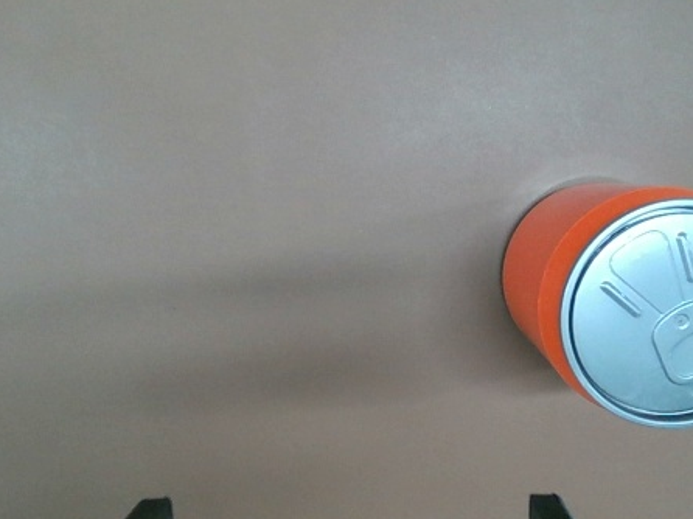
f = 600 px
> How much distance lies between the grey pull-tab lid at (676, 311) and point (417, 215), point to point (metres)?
0.277m
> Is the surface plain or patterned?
Plain
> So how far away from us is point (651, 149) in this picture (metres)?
0.578m
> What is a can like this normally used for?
Holding a drink
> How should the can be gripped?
Grip it gently around its sides so it doesn't dent or tip over.
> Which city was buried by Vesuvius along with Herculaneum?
Pompeii was buried along with Herculaneum when Vesuvius erupted in AD 79.
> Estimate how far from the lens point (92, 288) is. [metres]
0.663m
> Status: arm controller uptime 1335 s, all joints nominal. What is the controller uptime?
The arm controller uptime is 1335 s.
